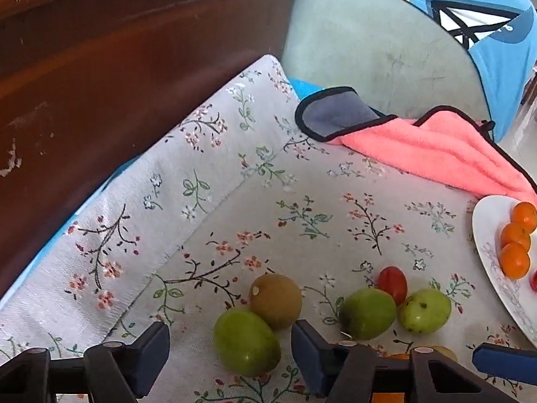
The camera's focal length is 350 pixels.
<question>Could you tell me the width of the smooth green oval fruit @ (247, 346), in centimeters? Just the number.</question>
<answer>2.8</answer>
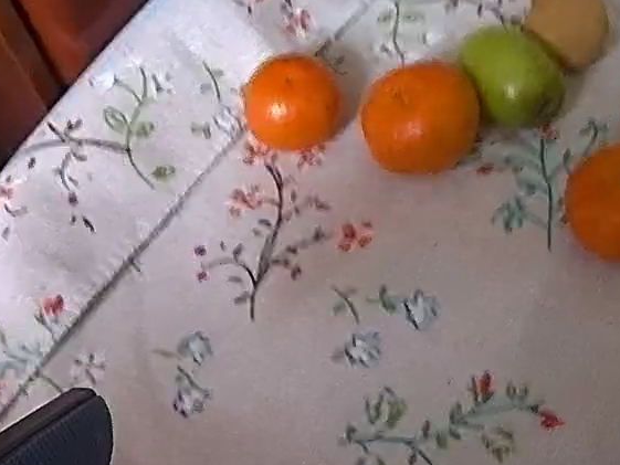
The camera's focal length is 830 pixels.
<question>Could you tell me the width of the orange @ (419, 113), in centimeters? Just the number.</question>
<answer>3.4</answer>
